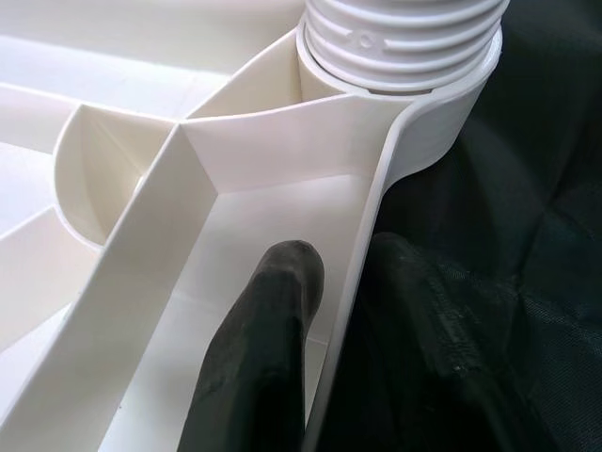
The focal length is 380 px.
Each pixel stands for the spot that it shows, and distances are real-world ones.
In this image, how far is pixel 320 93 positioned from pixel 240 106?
0.03 meters

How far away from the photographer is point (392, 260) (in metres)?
0.08

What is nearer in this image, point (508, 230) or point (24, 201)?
point (508, 230)

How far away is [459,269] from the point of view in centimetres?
10.8

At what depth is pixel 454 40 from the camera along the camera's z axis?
84mm

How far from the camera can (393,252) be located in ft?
0.26

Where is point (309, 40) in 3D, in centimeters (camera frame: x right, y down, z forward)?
(0.1, -5.0, 10.1)

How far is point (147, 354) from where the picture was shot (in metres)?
0.12

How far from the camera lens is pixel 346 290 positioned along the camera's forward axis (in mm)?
74

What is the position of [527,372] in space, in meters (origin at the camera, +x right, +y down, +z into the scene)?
(0.055, 0.037, 0.093)

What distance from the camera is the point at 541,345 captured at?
0.315 feet

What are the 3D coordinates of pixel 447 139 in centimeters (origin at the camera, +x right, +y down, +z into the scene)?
(4.5, -2.7, 11.9)

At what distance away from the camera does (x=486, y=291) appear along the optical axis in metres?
0.10

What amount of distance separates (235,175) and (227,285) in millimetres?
40

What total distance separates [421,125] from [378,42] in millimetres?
29

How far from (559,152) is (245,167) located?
0.10 metres

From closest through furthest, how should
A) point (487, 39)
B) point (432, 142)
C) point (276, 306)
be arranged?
point (276, 306) < point (487, 39) < point (432, 142)

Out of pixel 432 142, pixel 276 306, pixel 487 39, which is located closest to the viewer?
pixel 276 306

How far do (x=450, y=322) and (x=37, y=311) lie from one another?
134 mm

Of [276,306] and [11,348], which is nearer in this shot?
[276,306]

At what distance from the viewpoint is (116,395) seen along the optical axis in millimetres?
111

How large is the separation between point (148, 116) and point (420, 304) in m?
0.10
